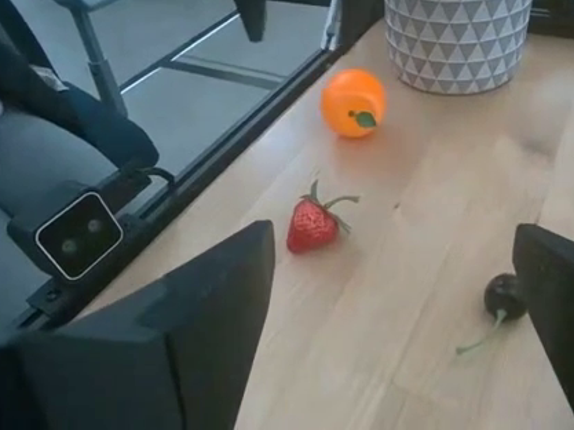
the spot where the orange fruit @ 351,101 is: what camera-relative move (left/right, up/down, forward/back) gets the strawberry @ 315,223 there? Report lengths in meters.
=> Right by 0.022 metres, up by 0.089 metres and forward by 0.077 metres.
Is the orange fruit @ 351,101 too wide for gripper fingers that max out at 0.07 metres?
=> Nope.
